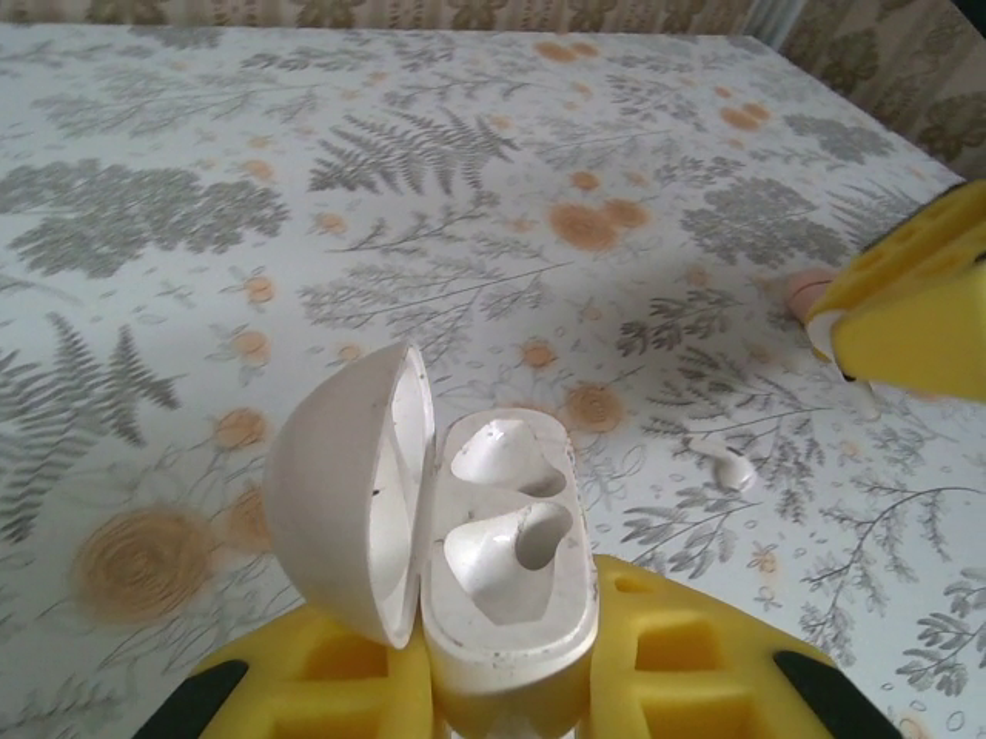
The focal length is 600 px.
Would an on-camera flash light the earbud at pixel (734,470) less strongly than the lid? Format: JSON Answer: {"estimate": "yes"}
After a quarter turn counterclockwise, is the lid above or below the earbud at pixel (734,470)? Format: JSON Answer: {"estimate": "below"}
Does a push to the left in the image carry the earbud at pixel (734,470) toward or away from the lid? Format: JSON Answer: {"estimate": "toward"}
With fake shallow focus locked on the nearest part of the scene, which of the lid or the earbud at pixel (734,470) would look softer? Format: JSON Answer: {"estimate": "the earbud"}
